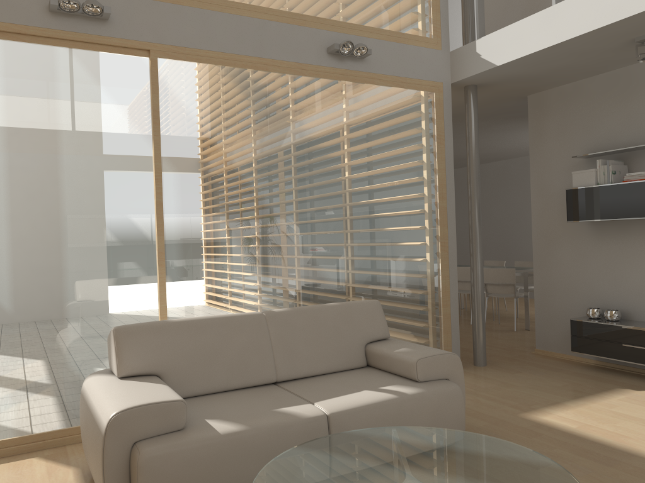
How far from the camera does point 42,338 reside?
359 cm

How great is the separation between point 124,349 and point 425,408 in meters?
1.66

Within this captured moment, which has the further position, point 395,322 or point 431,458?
point 395,322

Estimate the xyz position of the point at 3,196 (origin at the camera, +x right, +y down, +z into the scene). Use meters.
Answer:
(-1.99, -0.28, 3.49)

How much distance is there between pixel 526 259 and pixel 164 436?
30.7 feet

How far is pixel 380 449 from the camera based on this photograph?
2.39 m

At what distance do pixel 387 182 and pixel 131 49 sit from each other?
2294 millimetres

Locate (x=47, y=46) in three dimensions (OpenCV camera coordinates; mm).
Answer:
(-1781, -1263, 3619)

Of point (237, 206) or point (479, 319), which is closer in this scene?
point (237, 206)

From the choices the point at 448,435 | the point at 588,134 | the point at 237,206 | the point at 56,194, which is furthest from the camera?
the point at 588,134

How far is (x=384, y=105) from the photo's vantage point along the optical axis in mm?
4890

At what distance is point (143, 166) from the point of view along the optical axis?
154 inches

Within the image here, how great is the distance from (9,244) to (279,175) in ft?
6.33

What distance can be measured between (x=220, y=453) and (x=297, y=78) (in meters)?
3.01

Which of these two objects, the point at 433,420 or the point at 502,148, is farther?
the point at 502,148

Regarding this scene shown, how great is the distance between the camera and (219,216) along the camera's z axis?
4145mm

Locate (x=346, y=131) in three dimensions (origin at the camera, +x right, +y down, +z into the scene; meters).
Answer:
(0.20, -0.93, 4.70)

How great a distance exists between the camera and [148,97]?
12.9 ft

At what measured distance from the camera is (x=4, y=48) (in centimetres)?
350

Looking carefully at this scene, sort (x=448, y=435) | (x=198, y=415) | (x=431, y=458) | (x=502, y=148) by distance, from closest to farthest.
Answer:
(x=431, y=458), (x=448, y=435), (x=198, y=415), (x=502, y=148)

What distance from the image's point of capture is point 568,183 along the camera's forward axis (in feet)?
17.9

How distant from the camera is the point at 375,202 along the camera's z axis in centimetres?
483

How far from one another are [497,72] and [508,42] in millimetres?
324
